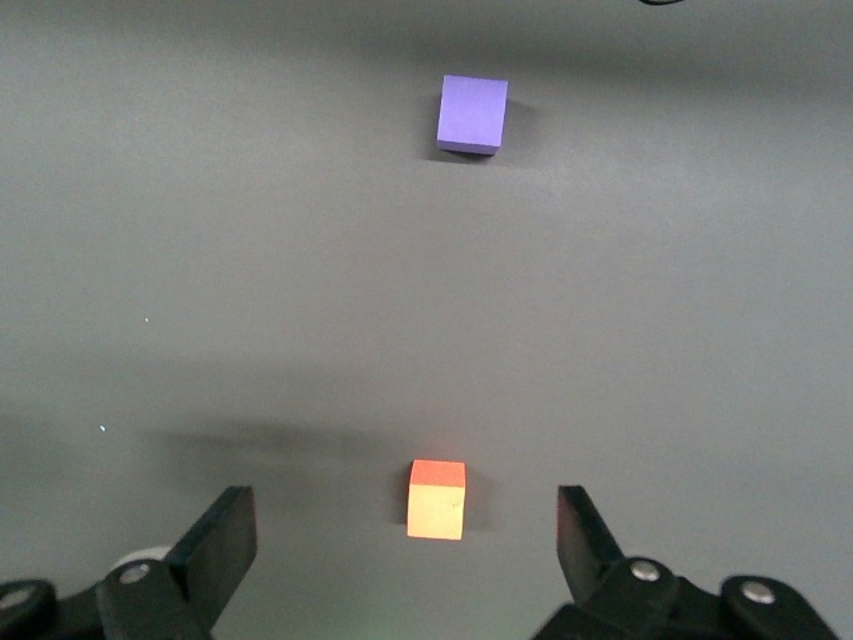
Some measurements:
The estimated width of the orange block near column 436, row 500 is six centimetres.
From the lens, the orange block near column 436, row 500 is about fifty-six centimetres away.
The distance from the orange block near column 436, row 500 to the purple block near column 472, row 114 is forty centimetres.
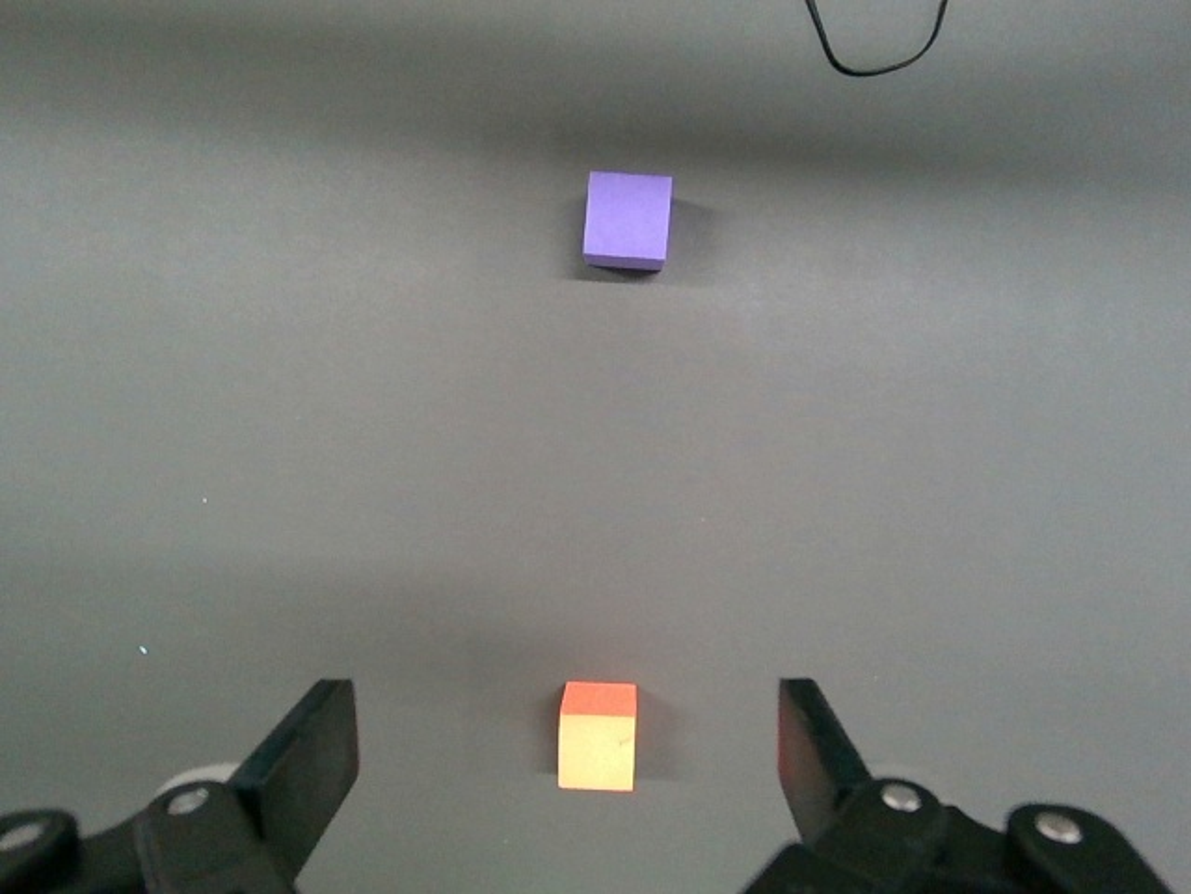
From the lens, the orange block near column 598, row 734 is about fifty-seven centimetres away.
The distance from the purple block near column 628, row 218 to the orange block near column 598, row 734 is forty centimetres.
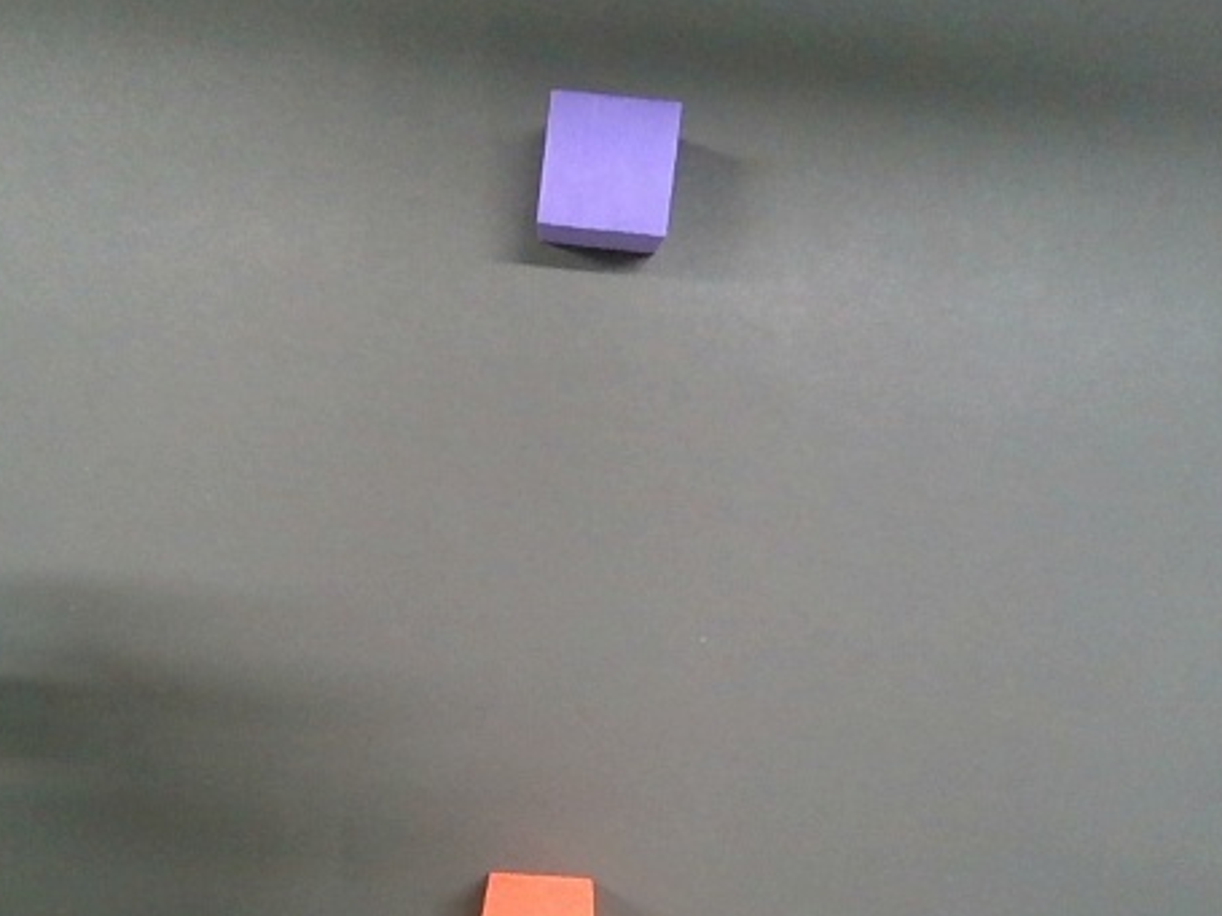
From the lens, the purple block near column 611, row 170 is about forty-eight centimetres away.
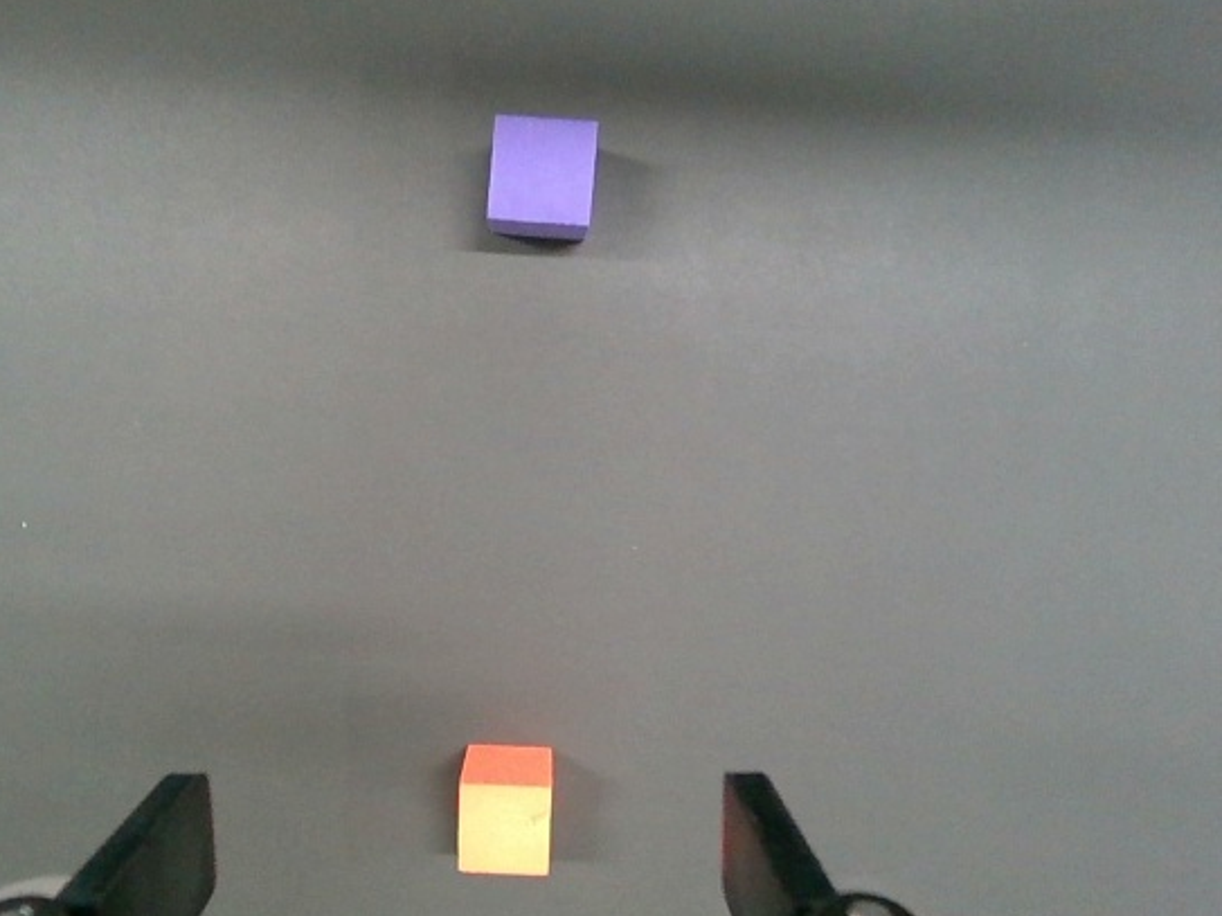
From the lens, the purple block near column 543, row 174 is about fifty-one centimetres away.
